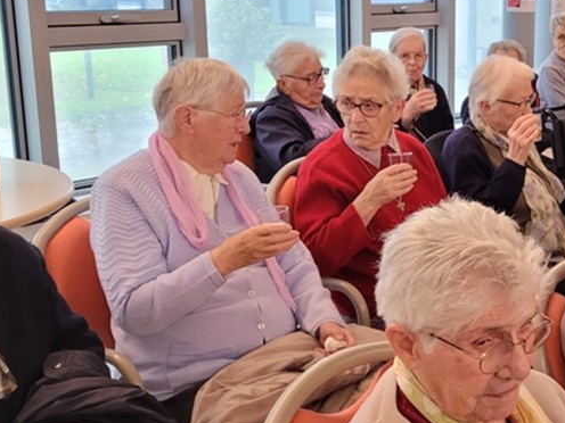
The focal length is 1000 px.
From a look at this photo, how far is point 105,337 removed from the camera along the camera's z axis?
2.29m

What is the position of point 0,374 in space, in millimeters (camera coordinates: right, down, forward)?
(-424, 252, 1682)

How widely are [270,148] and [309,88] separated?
0.34m

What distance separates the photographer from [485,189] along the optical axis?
9.13 feet

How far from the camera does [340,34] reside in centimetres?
613

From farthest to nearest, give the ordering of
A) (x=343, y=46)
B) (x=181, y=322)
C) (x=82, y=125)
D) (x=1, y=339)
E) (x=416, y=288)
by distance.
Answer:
1. (x=343, y=46)
2. (x=82, y=125)
3. (x=181, y=322)
4. (x=1, y=339)
5. (x=416, y=288)

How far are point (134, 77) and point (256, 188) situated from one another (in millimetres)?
3011

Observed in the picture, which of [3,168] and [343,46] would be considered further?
[343,46]

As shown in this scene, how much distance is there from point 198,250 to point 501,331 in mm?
1010

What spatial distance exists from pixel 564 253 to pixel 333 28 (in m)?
3.52

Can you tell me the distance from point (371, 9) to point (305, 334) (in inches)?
166

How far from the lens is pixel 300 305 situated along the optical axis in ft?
7.51

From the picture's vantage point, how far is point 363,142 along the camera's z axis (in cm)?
257

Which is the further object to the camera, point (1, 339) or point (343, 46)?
point (343, 46)

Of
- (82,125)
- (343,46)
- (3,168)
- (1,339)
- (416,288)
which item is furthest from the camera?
(343,46)

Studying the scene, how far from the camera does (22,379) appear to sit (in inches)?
69.5

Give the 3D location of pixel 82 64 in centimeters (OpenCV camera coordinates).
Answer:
(-91, -69, 498)

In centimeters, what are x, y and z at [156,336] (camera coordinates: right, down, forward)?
(-24, 25, 211)

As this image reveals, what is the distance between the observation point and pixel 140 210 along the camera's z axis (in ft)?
7.05

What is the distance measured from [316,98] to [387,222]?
52.1 inches

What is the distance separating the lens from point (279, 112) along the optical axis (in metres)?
3.67

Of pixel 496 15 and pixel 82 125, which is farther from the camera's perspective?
pixel 496 15

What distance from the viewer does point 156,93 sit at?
229 centimetres
